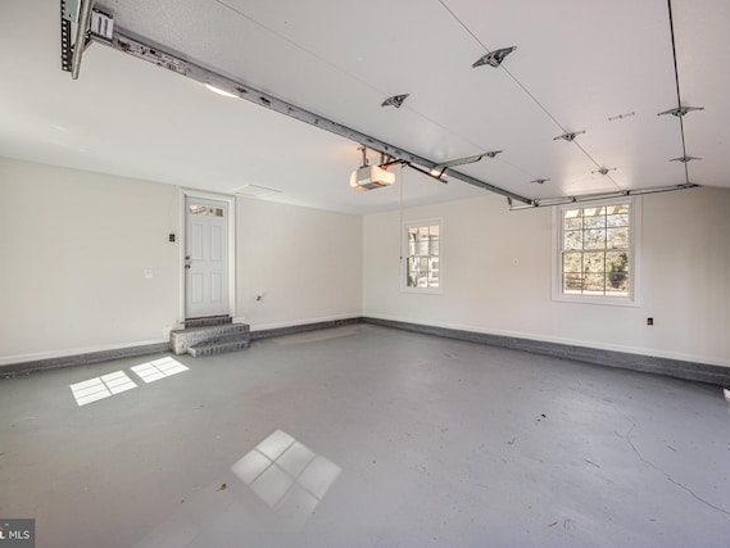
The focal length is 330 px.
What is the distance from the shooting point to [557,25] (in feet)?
4.67

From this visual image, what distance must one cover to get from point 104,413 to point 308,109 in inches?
124

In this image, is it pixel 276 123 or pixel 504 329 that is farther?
pixel 504 329

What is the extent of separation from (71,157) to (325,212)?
14.2 ft

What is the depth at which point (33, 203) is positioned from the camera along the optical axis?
390 centimetres

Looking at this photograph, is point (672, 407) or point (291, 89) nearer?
point (291, 89)

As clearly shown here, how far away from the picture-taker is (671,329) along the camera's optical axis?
424 centimetres

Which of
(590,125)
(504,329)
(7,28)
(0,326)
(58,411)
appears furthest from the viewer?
(504,329)

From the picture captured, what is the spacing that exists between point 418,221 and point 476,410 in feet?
14.6

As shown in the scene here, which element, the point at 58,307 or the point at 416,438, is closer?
the point at 416,438

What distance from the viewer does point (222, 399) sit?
10.6ft

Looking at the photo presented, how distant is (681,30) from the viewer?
4.47 feet

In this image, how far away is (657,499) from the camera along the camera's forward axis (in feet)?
6.35

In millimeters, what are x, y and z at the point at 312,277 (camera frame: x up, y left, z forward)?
(-88, 1160, 7056)

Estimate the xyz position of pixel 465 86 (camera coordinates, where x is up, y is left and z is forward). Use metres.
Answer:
(1.11, -0.59, 1.95)

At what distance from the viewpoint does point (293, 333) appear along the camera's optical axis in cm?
661

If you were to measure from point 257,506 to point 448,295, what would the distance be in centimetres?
518

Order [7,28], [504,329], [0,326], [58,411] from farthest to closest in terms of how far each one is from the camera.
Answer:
[504,329]
[0,326]
[58,411]
[7,28]

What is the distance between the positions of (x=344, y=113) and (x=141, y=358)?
4.46 m

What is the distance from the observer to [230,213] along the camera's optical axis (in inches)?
225

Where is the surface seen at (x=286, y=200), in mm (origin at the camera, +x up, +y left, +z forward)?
(1398, 1512, 6192)

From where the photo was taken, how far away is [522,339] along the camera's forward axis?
544cm

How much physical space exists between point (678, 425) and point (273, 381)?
387cm
